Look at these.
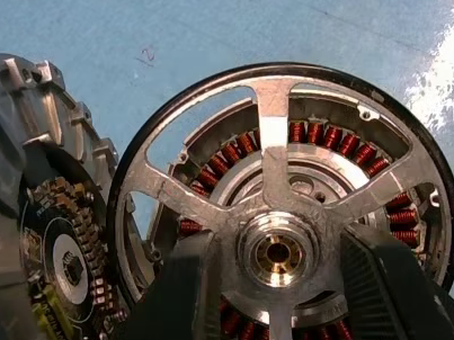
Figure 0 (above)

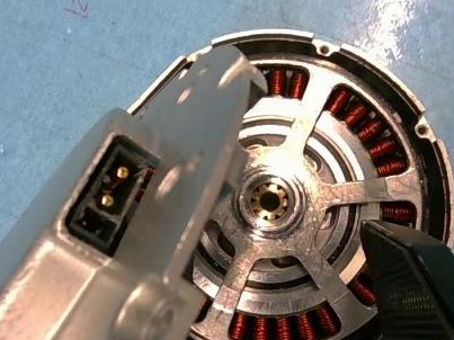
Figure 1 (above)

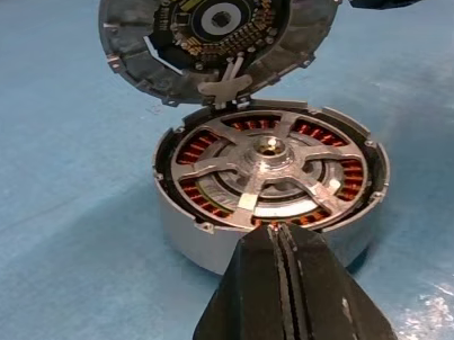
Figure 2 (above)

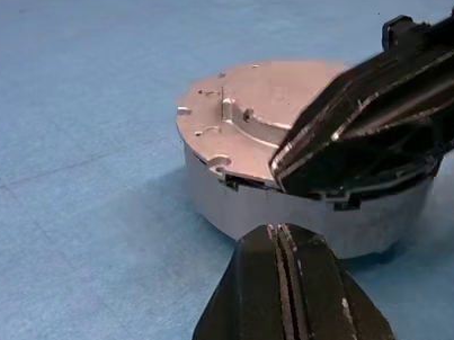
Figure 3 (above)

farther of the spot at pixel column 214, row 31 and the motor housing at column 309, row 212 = The spot at pixel column 214, row 31
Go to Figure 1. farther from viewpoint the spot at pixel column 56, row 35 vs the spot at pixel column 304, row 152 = The spot at pixel column 56, row 35
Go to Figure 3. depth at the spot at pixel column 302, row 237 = 9 cm
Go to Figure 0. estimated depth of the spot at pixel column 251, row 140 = 12 cm
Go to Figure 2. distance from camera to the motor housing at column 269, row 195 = 17 cm
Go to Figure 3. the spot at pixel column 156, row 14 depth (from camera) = 34 cm
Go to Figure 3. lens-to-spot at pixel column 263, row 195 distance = 13 cm
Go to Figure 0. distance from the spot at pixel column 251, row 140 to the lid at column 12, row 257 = 6 cm
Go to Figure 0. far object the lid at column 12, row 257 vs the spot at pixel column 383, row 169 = The spot at pixel column 383, row 169
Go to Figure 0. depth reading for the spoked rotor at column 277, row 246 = 10 cm
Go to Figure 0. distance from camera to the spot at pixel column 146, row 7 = 22 cm
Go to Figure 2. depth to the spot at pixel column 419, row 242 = 19 cm
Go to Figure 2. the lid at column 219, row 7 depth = 16 cm
